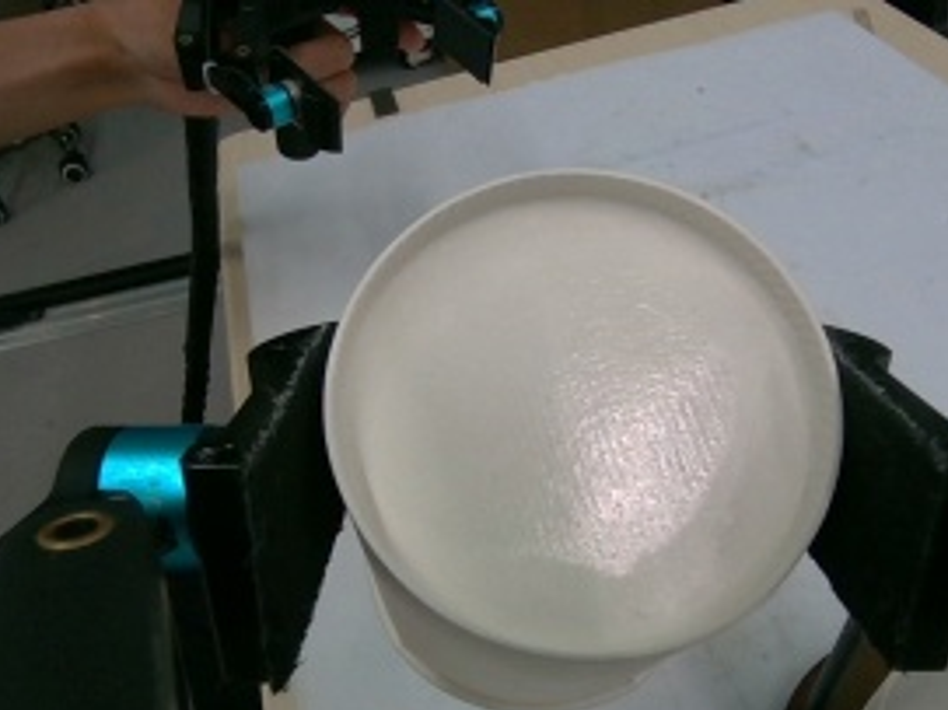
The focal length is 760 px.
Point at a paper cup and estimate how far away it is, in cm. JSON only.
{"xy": [585, 393], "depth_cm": 9.6}
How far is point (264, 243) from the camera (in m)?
0.510
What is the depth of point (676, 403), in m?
0.096
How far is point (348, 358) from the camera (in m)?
0.094
